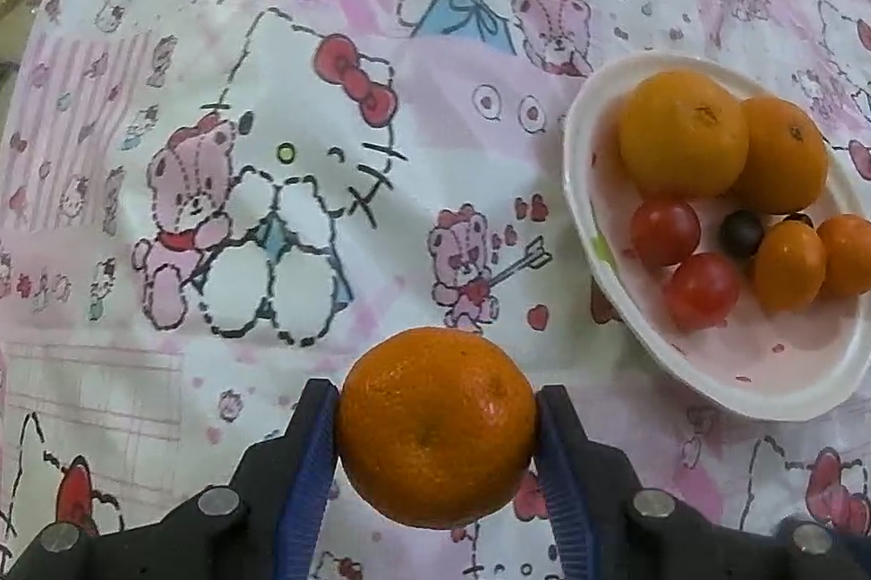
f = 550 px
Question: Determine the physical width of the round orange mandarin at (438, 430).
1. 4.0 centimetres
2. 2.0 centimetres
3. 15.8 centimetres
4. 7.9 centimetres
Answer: 1.

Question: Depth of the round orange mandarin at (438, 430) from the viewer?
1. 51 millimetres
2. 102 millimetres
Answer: 2.

